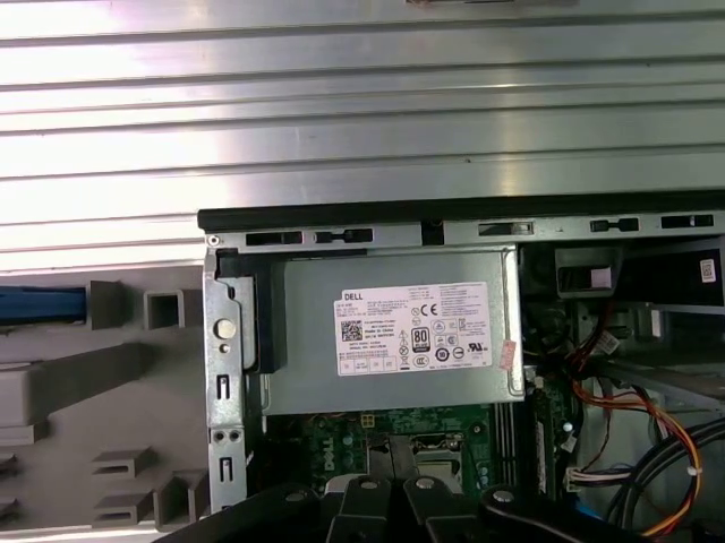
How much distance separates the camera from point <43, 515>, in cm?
Approx. 36.1cm

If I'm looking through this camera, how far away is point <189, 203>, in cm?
Approx. 38.1cm

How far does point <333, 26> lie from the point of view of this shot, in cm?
Approx. 38.9cm

